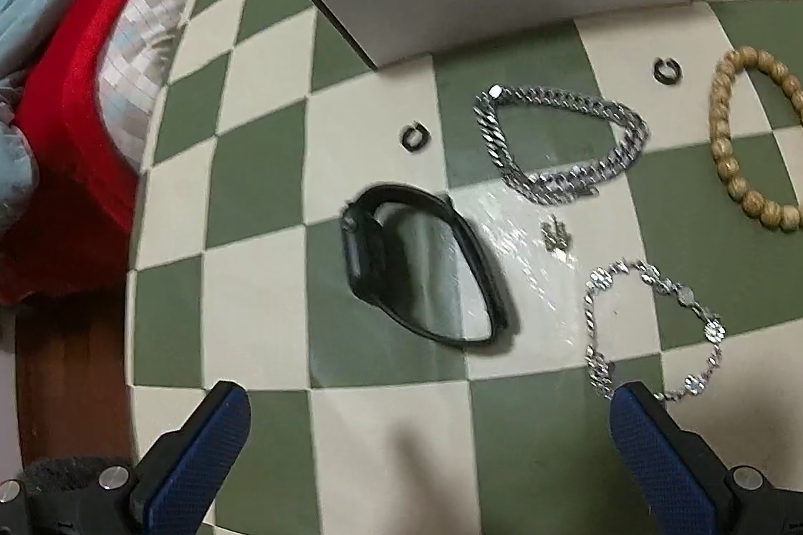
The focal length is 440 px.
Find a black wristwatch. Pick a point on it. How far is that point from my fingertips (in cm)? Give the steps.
Where the fingertips would meet: at (427, 370), depth ≈ 13.1 cm
Black wristwatch: at (366, 243), depth ≈ 16.2 cm
Forward = object depth − fingertip depth = 16.2 − 13.1 = 3.1 cm
Right of the fingertips ≈ -2.3 cm
Down from the fingertips ≈ -3.9 cm
Distance = √(forward² + right² + down²) = √(3.1² + (-2.3)² + (-3.9)²) = 5.5 cm
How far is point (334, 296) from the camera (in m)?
0.20
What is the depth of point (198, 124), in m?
0.27
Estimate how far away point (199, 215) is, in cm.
24.1
